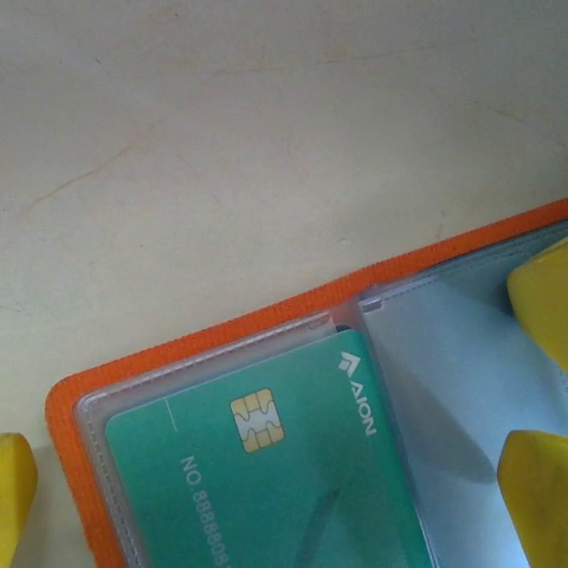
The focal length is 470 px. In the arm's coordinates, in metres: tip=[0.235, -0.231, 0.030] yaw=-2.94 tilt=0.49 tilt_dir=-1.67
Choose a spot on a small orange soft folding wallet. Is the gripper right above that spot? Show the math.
Small orange soft folding wallet: pixel (323, 428)
Where the gripper would land: (264, 454)
Offset right in the image ≈ 0.012 m
Offset up in the image ≈ 0.005 m
Image right, in the arm's axes = (cos(yaw), sin(yaw)) = (cos(-2.94), sin(-2.94)) = (-0.980, -0.200)
Image up, in the arm's axes = (-sin(yaw), cos(yaw)) = (0.200, -0.980)
Move = offset right · image right + offset up · image up = 0.012 · (-0.980, -0.200) + 0.005 · (0.200, -0.980) = (-0.011, -0.007) m
Goal = tip + move = (0.235, -0.231) + (-0.011, -0.007) = (0.224, -0.238) m
Distance to move = √((-0.011)² + (-0.007)²) = 0.013 m
Lined up (within 0.02 m)? 0.013 < 0.02, so yes
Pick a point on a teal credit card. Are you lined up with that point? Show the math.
Teal credit card: pixel (265, 466)
Where the gripper would land: (264, 454)
Offset right in the image ≈ 0.000 m
Offset up in the image ≈ -0.002 m
Image right, in the arm's axes = (cos(yaw), sin(yaw)) = (cos(-2.94), sin(-2.94)) = (-0.980, -0.200)
Image up, in the arm's axes = (-sin(yaw), cos(yaw)) = (0.200, -0.980)
Move = offset right · image right + offset up · image up = 0.000 · (-0.980, -0.200) + (-0.002) · (0.200, -0.980) = (0.000, 0.002) m
Goal = tip + move = (0.235, -0.231) + (0.000, 0.002) = (0.235, -0.229) m
Distance to move = √(0.000² + 0.002²) = 0.002 m
Lined up (within 0.02 m)? 0.002 < 0.02, so yes
